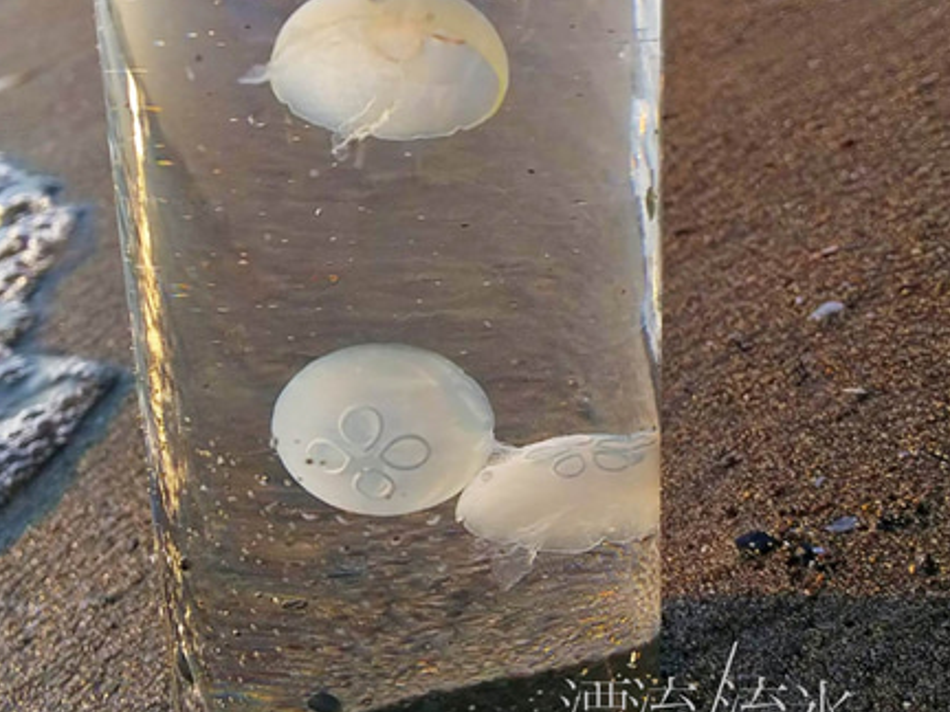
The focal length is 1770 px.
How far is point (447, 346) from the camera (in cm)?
20.7
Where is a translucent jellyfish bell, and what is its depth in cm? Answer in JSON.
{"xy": [388, 62], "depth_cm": 19.8}
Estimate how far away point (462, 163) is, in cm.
20.4
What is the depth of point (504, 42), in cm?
20.1
